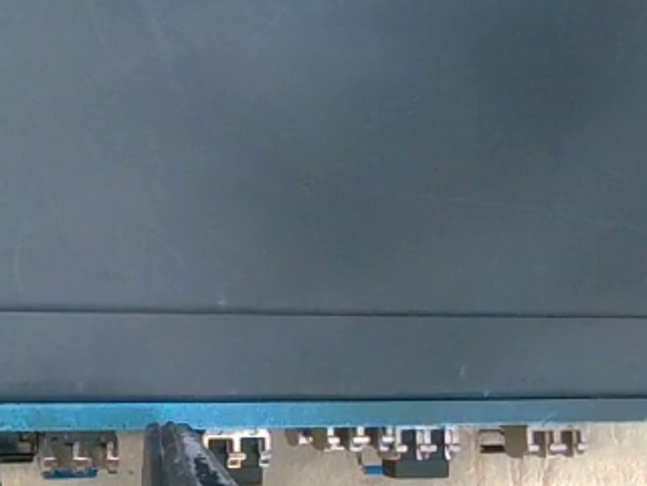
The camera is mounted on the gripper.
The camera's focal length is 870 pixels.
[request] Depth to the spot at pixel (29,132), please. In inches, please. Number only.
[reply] 5.9
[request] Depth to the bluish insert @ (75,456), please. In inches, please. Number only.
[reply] 6.0
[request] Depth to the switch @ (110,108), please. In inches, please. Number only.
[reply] 6.2
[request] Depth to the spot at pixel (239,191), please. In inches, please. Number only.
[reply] 6.4
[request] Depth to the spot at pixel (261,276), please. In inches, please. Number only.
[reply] 6.4
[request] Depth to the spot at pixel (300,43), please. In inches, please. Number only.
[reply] 6.9
